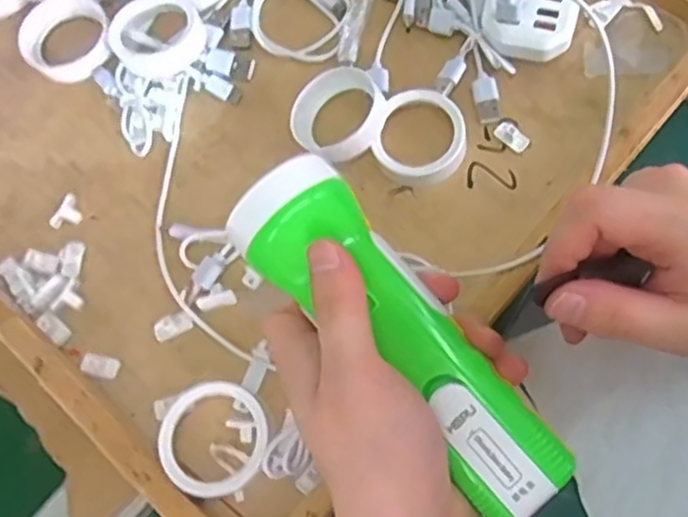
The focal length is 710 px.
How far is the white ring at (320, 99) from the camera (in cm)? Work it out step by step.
Endpoints: (337, 66), (337, 163)
True size: about 5.5 cm
Size in pixels = 163 - 66 = 97 px
Depth = focal length * true size / size in pixels = 710 * 5.5 / 97 = 40.3 cm
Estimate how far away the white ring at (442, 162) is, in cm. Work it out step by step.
Endpoints: (417, 88), (417, 186)
True size: about 5.4 cm
Size in pixels = 186 - 88 = 98 px
Depth = focal length * true size / size in pixels = 710 * 5.4 / 98 = 39.1 cm
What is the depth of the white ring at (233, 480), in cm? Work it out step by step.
Endpoints: (213, 381), (213, 499)
True size: about 5.8 cm
Size in pixels = 499 - 381 = 118 px
Depth = focal length * true size / size in pixels = 710 * 5.8 / 118 = 34.9 cm
